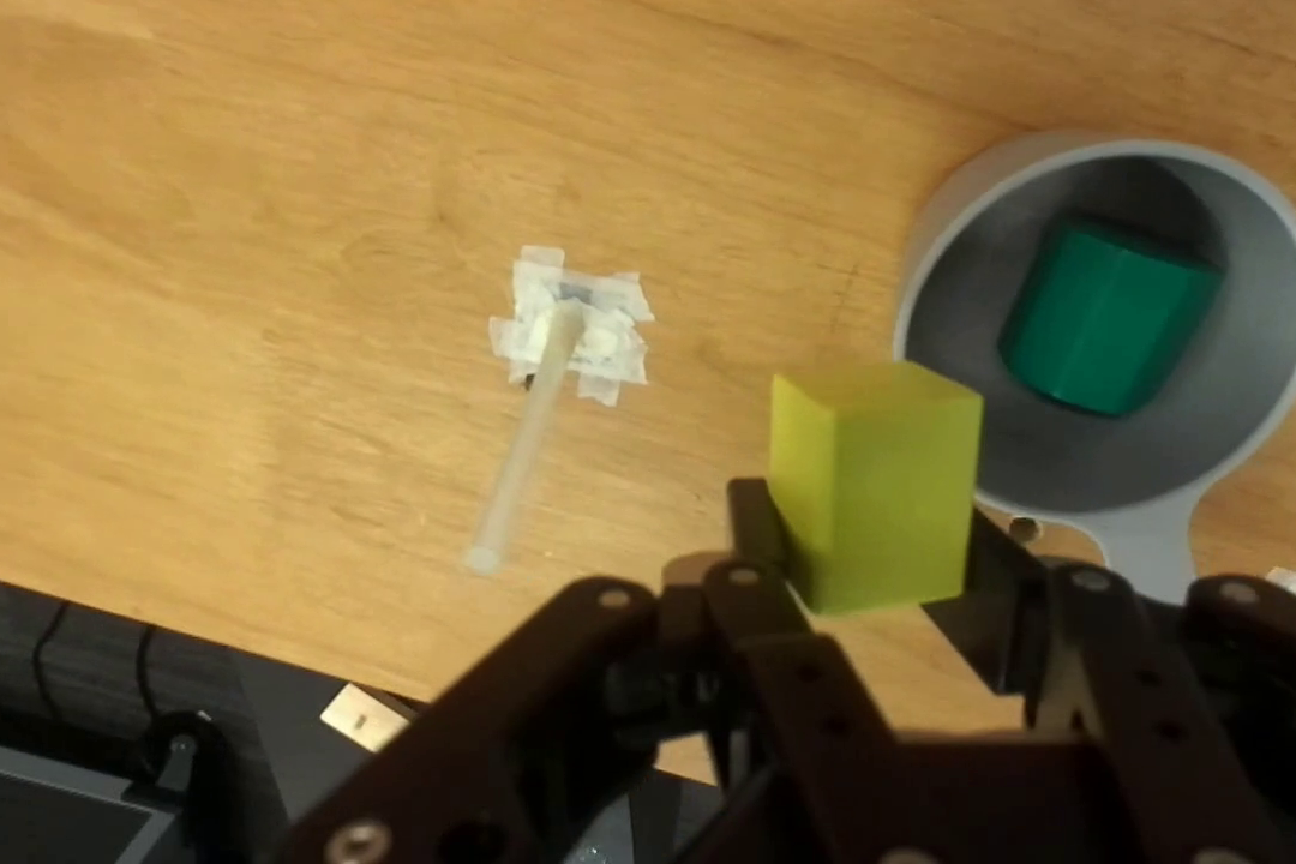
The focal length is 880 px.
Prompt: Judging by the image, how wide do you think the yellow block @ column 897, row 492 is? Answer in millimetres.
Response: Approximately 32 mm.

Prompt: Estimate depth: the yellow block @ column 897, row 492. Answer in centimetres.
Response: About 13.2 cm.

